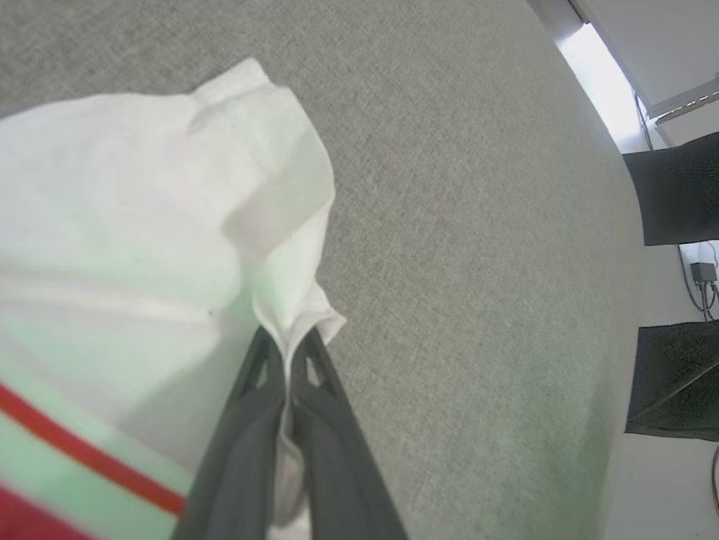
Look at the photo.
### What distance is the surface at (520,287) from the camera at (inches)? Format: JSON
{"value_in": 8.6}

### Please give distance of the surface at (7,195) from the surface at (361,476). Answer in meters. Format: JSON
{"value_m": 0.091}

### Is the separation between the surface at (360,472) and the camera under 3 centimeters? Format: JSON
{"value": false}

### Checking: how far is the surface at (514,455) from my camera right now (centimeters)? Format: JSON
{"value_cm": 18.6}

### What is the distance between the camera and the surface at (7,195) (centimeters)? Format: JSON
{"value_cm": 7.9}

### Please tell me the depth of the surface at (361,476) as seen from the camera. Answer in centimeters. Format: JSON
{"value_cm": 6.3}

